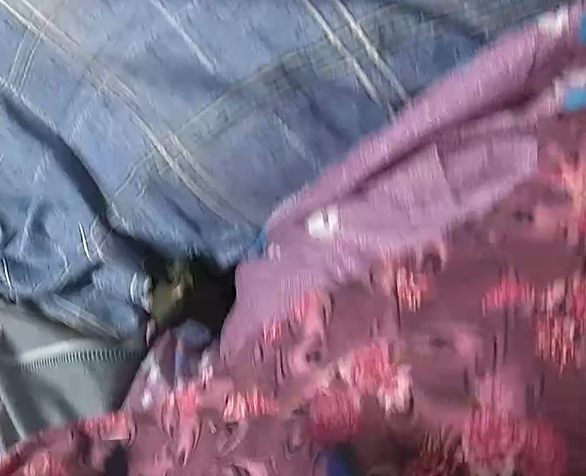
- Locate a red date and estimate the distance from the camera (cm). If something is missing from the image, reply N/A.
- N/A
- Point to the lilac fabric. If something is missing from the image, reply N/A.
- column 462, row 109
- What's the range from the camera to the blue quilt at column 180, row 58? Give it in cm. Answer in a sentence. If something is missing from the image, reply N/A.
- Its depth is about 25.7 cm.
